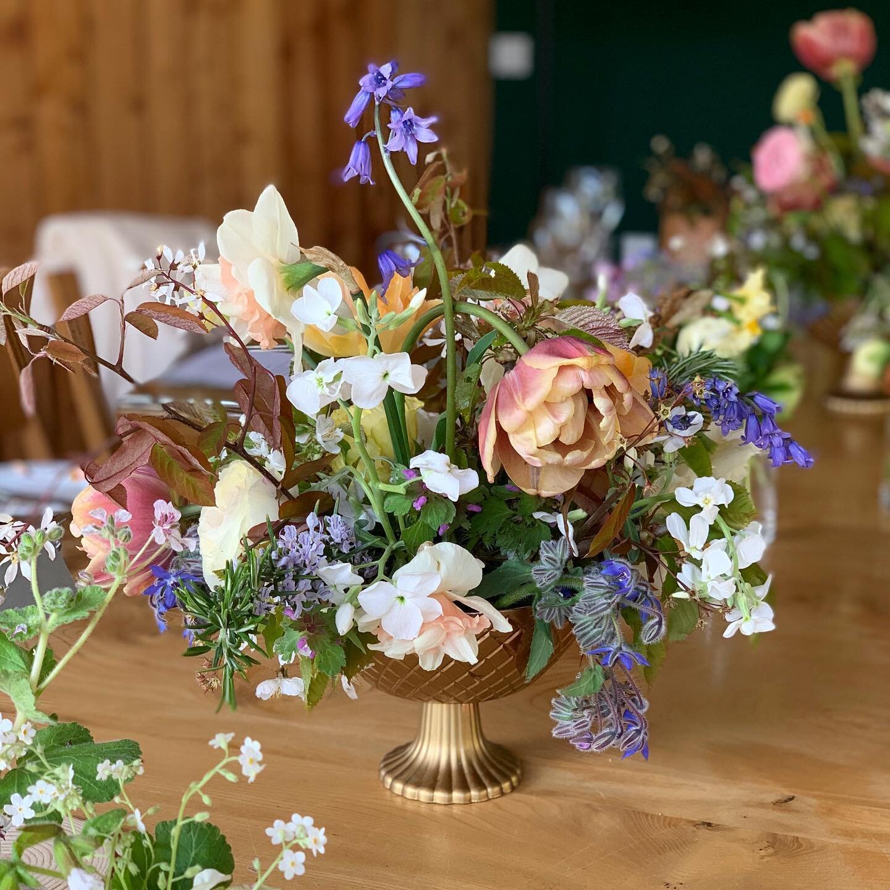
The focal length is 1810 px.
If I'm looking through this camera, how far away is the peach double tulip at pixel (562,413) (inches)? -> That's 38.4 in.
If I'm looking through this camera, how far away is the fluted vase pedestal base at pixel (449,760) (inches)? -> That's 48.9 in.
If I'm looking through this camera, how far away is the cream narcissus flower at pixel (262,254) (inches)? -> That's 40.9 in.
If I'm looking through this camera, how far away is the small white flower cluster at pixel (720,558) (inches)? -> That's 41.8 in.
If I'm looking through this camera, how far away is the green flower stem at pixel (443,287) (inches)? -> That's 40.1 in.
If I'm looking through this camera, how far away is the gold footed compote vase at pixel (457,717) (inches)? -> That's 48.4 in.
